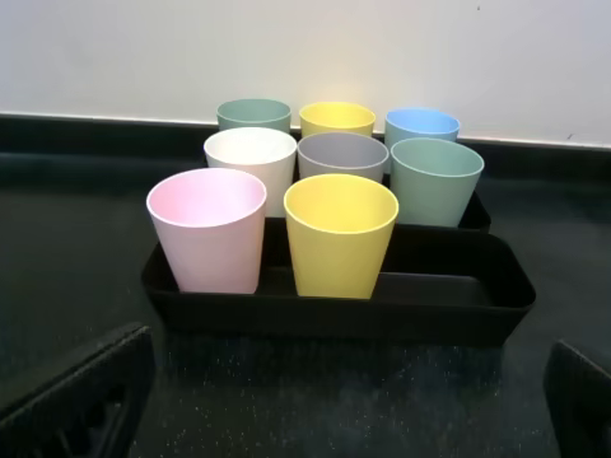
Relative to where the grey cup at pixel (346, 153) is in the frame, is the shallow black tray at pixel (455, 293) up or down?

down

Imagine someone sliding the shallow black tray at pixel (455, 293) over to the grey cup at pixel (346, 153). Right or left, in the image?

left

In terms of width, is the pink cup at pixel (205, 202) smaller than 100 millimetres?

yes

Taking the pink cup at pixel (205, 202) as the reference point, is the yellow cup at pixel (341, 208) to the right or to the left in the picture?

right

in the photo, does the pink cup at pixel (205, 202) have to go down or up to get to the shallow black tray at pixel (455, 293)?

down

